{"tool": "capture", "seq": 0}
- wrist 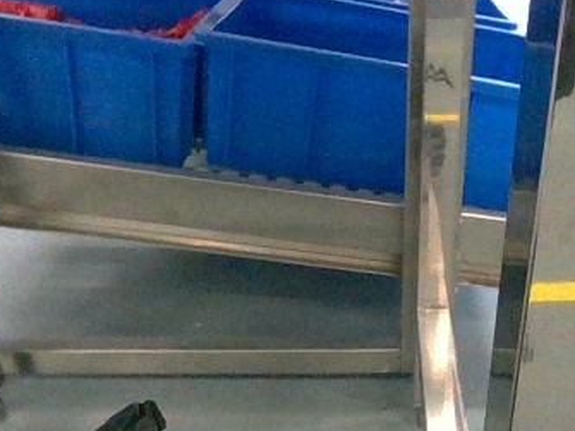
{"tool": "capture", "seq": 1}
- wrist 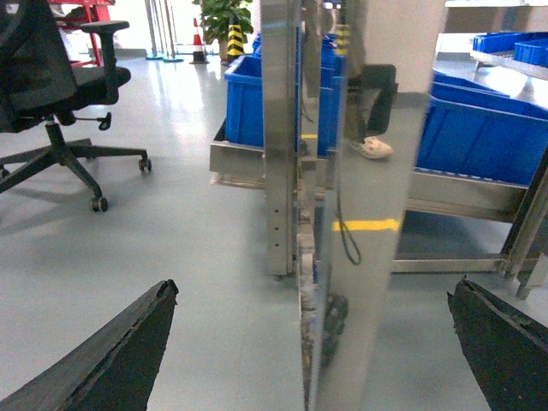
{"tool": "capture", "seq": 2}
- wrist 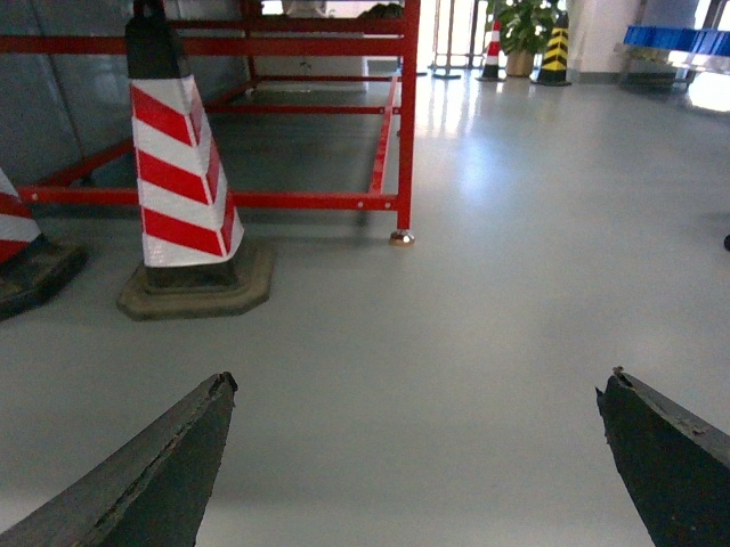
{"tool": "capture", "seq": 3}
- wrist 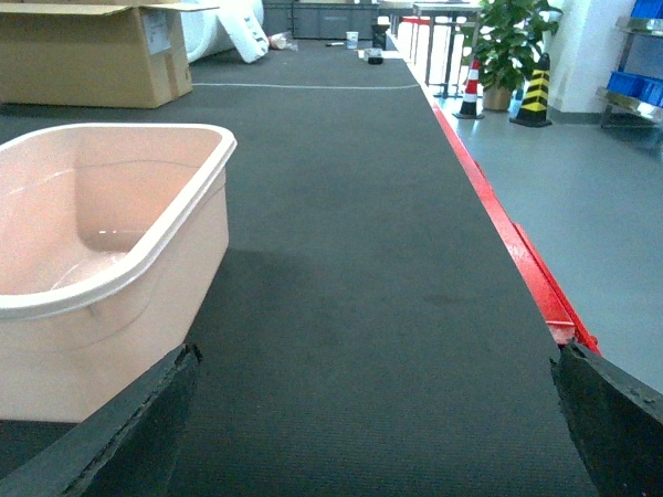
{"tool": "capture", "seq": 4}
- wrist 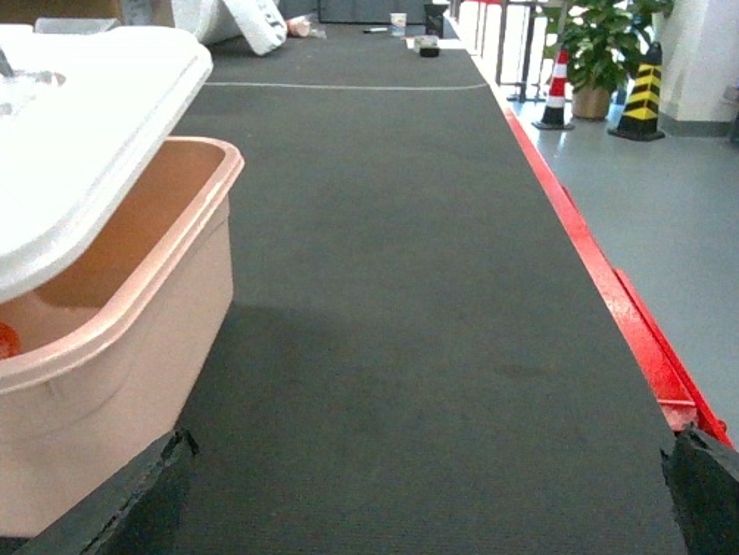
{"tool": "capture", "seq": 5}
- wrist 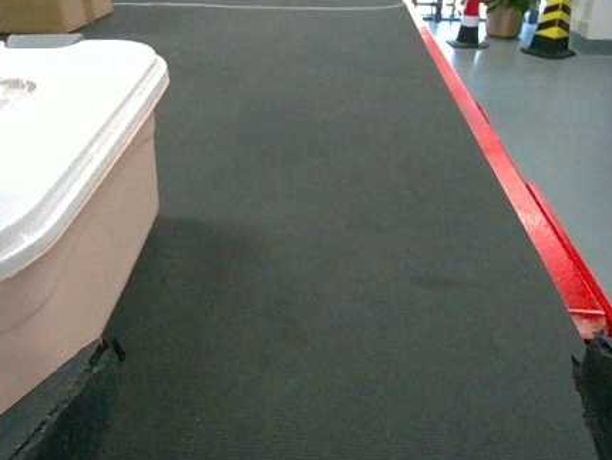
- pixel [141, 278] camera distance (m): 0.480
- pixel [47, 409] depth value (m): 0.081
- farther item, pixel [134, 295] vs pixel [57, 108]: pixel [134, 295]
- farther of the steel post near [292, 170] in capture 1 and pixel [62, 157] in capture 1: pixel [62, 157] in capture 1
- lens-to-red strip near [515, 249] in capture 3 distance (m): 0.579
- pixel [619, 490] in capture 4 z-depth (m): 0.366
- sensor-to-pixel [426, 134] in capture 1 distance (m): 0.834
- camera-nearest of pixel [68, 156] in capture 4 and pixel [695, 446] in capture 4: pixel [695, 446] in capture 4
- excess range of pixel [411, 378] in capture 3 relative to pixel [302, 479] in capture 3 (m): 0.072
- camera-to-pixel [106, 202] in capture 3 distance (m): 0.539
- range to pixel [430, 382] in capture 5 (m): 0.387
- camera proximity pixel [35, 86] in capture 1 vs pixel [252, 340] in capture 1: pixel [252, 340] in capture 1
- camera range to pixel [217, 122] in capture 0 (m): 0.889
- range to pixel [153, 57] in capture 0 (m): 0.852
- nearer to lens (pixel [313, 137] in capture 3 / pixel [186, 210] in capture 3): pixel [186, 210] in capture 3
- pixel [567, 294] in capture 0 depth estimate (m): 0.198
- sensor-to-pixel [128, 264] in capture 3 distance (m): 0.262
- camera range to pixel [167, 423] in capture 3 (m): 0.087
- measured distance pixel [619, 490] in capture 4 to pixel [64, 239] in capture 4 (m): 0.347
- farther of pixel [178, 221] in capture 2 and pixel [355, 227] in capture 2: pixel [355, 227] in capture 2
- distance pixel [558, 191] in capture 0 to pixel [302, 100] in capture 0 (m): 0.690
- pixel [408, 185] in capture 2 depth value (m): 1.346
